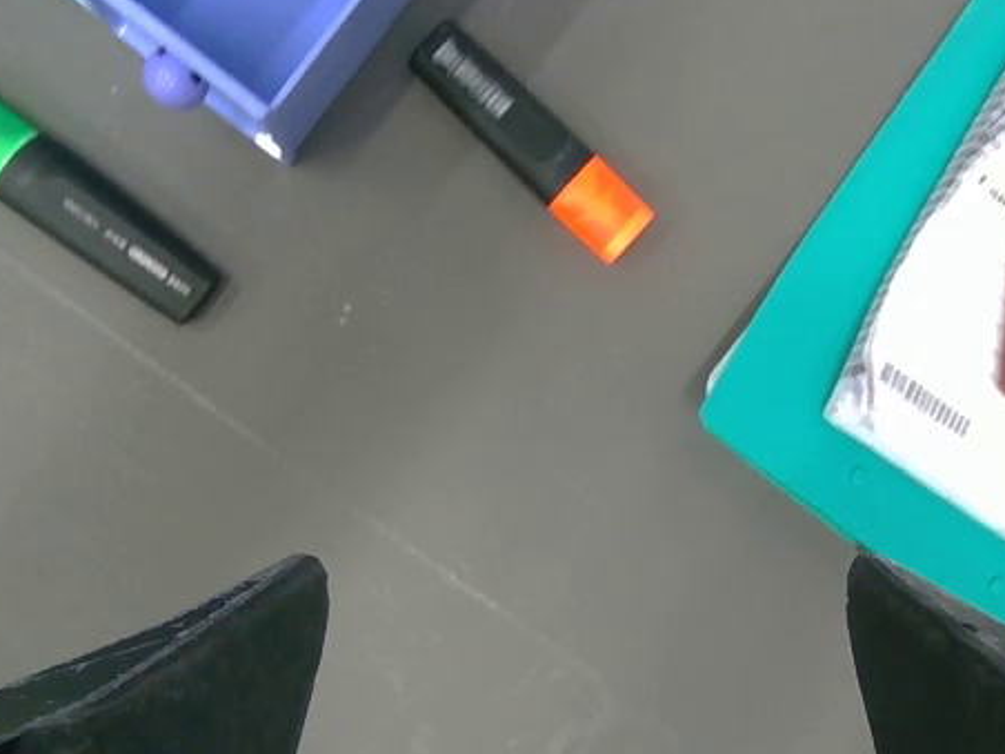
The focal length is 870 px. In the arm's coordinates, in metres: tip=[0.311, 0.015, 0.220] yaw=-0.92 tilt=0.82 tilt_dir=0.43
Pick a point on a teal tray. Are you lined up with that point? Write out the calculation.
Teal tray: at (857, 254)
Spot straight below the gripper: (472, 466)
Gap right in the picture ~ 0.160 m
Gap up in the picture ~ 0.090 m
Picture right, in the arm's axes = (cos(yaw), sin(yaw)) = (cos(-0.92), sin(-0.92)) = (0.606, -0.796)
Picture up, in the arm's axes = (-sin(yaw), cos(yaw)) = (0.796, 0.606)
Move = gap right * picture right + gap up * picture up = 0.160 * (0.606, -0.796) + 0.090 * (0.796, 0.606) = (0.169, -0.073) m
Target = tip + move = (0.311, 0.015) + (0.169, -0.073) = (0.480, -0.058) m
Length of the move = sqrt(0.169**2 + (-0.073)**2) = 0.184 m
Lined up (within 0.02 m)? 0.184 >= 0.02, so no
